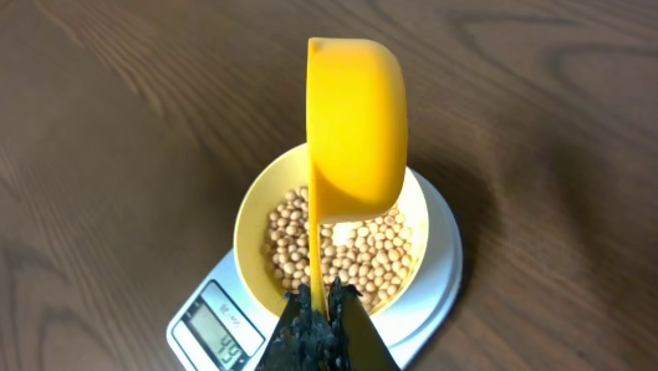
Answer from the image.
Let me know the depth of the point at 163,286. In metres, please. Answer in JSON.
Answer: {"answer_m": 0.347}
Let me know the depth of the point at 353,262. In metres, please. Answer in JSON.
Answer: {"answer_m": 0.258}
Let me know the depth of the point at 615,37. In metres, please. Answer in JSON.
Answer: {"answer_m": 0.329}
